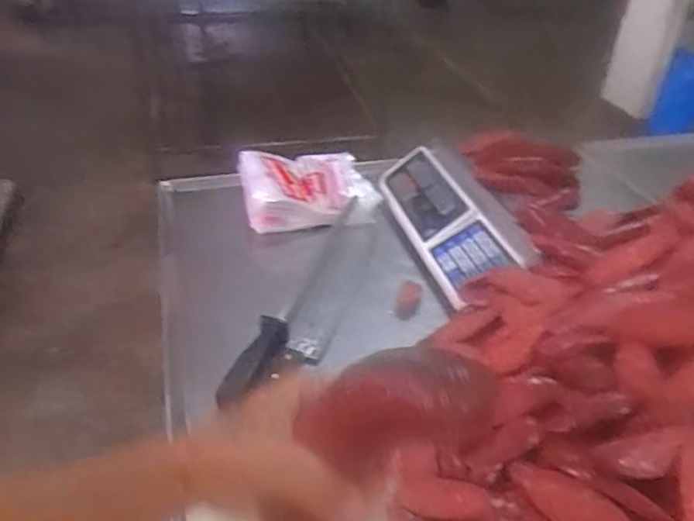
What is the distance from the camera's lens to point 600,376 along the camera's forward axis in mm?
513

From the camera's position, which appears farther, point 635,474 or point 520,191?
point 520,191

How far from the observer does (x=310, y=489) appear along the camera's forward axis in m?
0.27

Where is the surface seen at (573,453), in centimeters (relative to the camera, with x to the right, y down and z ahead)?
(18.3, 15.6, 48.2)

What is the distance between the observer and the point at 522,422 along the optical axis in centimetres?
51.0

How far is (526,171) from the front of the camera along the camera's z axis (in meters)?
0.84

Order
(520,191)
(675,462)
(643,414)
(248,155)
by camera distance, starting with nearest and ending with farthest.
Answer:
1. (675,462)
2. (643,414)
3. (520,191)
4. (248,155)

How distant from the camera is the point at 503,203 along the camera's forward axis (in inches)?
31.57

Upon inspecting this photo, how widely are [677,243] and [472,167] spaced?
0.33 metres

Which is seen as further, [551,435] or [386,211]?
[386,211]

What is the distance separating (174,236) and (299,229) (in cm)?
28.3

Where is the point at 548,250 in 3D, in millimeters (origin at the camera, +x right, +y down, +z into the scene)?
(234, -12, 694)

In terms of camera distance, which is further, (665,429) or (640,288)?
(640,288)

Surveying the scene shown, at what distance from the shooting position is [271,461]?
0.28 meters

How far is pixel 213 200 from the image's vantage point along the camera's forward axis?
0.96 meters

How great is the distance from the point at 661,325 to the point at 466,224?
0.33 meters

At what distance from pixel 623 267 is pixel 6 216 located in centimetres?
223.5

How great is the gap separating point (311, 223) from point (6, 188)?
1834 millimetres

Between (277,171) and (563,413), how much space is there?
0.56 meters

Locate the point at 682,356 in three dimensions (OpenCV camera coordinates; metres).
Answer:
(0.275, 0.078, 0.489)

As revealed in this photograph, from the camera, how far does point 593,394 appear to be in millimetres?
503

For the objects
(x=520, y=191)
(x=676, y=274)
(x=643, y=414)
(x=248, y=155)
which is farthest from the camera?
(x=248, y=155)

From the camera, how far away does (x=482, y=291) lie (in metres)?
0.69
